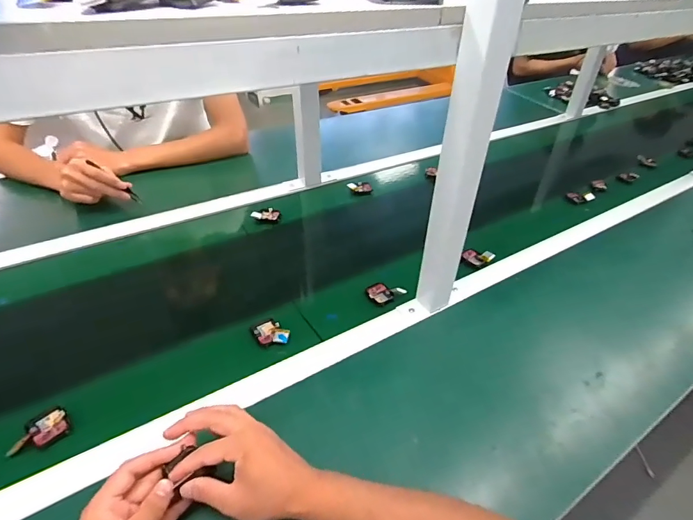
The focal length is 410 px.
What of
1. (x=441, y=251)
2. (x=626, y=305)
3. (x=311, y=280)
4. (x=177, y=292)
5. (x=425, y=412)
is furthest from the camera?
(x=177, y=292)

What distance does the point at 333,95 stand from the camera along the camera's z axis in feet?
8.842

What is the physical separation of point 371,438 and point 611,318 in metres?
0.453

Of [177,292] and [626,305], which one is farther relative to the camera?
[177,292]

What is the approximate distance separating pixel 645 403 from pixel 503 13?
539mm

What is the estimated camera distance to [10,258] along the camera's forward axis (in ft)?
2.360

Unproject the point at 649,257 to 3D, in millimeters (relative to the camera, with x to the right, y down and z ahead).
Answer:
(596, -6, 749)

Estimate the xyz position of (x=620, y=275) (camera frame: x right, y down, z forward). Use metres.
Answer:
(0.519, 0.030, 0.727)

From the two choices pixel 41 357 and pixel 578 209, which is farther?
pixel 578 209

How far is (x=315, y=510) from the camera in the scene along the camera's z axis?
373mm

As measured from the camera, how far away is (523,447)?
1.570 ft

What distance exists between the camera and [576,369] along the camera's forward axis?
56.3 cm

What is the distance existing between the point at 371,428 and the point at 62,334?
1.795 ft

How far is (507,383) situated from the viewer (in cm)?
56.4

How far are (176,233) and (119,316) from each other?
51.0 cm

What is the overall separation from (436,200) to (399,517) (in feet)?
1.179

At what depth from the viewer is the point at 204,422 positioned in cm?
42.1

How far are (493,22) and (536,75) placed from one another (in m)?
1.452

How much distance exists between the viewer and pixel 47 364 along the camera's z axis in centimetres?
69.7

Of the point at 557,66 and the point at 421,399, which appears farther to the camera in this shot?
the point at 557,66

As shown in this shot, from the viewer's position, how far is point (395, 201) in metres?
0.884

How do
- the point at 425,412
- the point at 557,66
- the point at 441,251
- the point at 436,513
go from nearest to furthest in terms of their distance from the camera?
1. the point at 436,513
2. the point at 425,412
3. the point at 441,251
4. the point at 557,66

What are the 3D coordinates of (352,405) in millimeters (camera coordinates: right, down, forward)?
(10, 183, 517)
